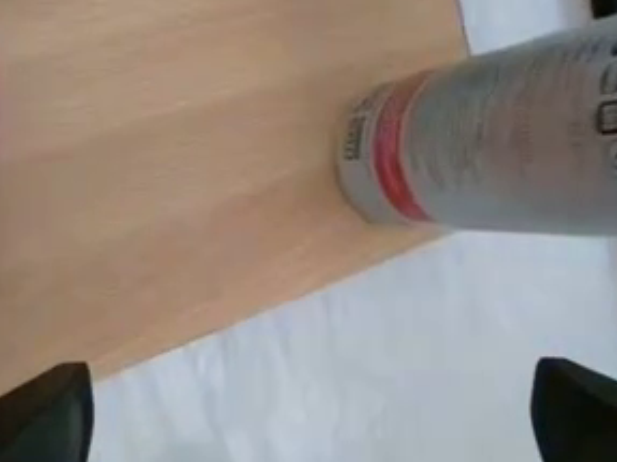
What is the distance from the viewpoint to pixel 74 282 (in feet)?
0.756

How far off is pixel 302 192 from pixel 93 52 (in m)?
0.090

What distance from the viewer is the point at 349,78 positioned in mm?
275

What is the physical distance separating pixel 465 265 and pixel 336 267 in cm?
10.9

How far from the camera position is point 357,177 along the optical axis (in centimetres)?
26.0

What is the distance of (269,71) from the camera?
0.854ft

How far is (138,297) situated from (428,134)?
0.112m

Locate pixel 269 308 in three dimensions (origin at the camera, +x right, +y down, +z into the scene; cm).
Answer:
(-1.5, 3.0, 26.3)

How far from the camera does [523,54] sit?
0.196 meters

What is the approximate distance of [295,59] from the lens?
0.265 metres

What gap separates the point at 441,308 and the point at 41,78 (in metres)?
0.221

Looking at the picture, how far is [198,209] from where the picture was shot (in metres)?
0.250

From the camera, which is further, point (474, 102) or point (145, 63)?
point (145, 63)

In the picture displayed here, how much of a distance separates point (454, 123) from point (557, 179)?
0.041m

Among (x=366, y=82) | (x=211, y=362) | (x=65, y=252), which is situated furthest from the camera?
(x=211, y=362)

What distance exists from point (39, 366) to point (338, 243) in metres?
0.120

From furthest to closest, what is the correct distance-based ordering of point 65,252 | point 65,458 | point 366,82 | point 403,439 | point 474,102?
point 403,439 → point 366,82 → point 65,252 → point 474,102 → point 65,458

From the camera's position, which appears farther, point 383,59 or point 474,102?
point 383,59

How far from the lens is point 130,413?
28.5 cm

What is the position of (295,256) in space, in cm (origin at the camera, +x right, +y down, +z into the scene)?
(-0.5, 1.0, 26.7)

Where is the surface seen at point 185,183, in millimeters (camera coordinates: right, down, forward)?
(-44, -17, 247)

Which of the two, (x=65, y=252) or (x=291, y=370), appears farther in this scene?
(x=291, y=370)

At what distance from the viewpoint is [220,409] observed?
0.995 ft
